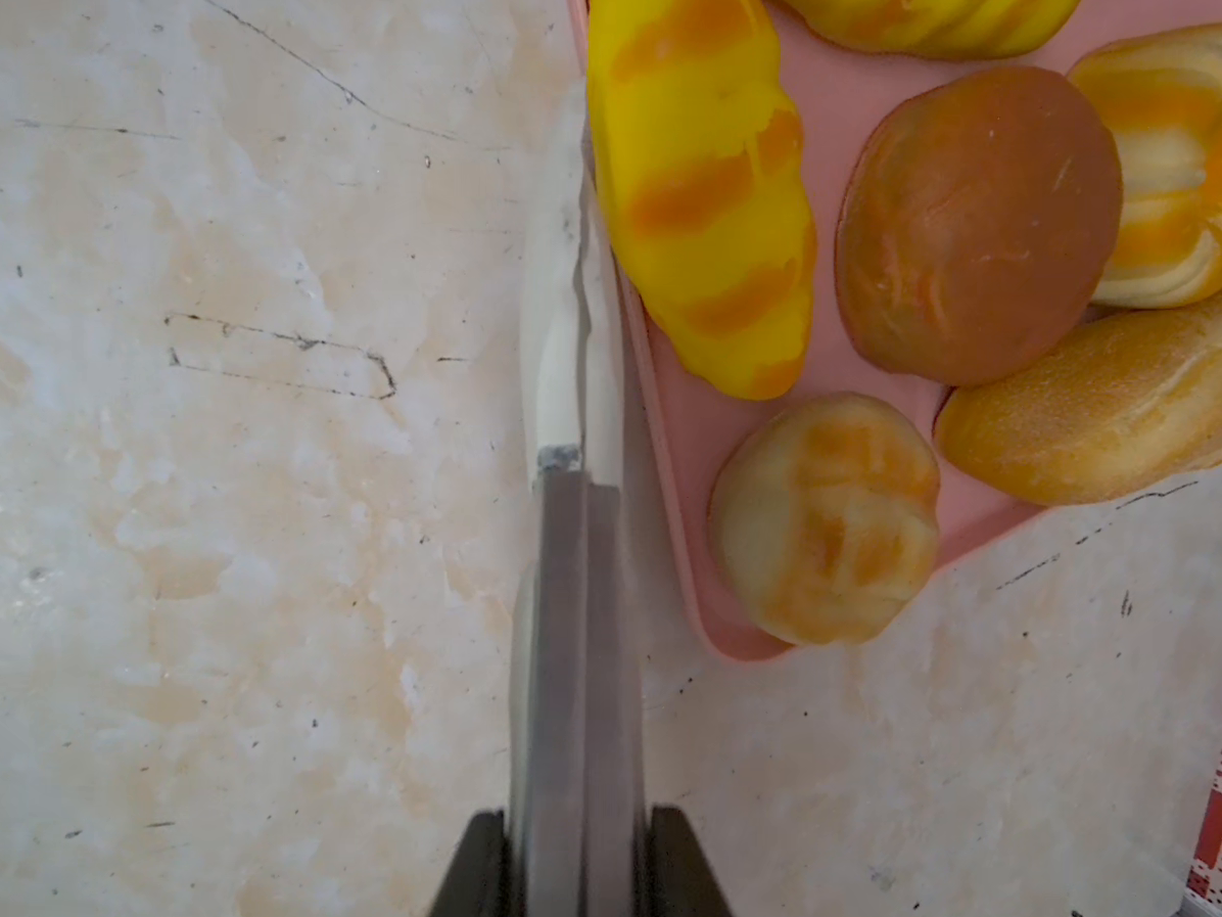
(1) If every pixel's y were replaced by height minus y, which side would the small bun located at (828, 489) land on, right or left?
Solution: right
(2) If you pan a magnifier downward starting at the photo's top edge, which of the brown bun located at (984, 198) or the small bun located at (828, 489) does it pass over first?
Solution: the brown bun
